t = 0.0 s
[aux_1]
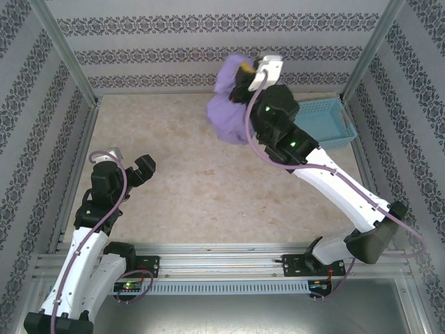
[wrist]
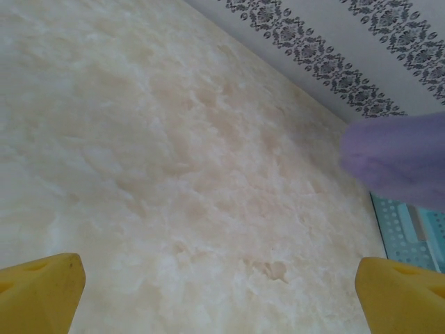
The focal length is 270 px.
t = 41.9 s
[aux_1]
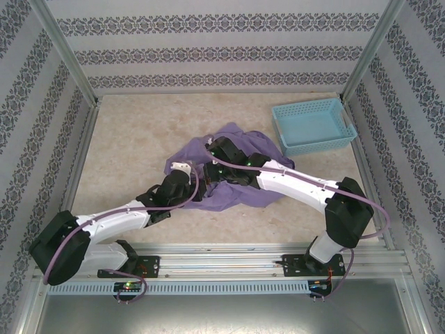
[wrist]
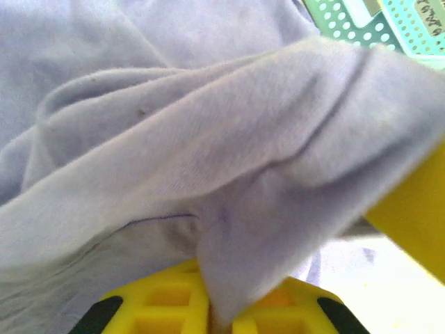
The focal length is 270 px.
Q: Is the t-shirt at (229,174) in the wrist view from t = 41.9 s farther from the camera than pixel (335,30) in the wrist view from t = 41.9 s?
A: no
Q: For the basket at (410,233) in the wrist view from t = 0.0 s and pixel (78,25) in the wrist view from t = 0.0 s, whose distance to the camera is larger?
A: the basket at (410,233) in the wrist view from t = 0.0 s
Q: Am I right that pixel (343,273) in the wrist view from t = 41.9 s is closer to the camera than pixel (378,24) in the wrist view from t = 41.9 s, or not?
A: yes
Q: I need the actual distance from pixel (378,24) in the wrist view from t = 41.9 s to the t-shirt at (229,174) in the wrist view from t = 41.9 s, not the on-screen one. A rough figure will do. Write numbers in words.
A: three hundred fifty-five millimetres
